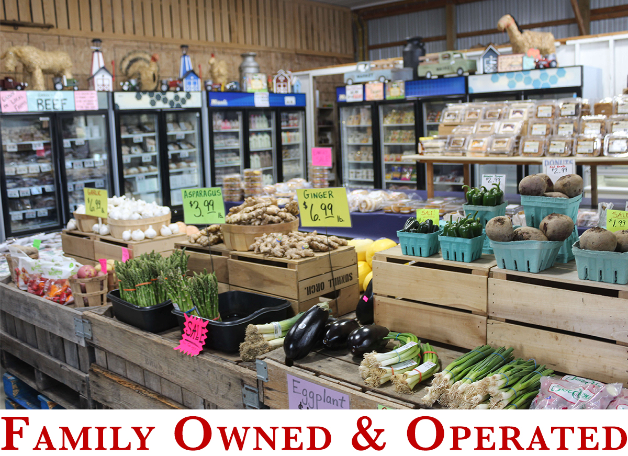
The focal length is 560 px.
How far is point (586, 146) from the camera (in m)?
4.004
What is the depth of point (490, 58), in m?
6.949
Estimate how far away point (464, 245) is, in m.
2.113
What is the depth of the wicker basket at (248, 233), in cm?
287.7
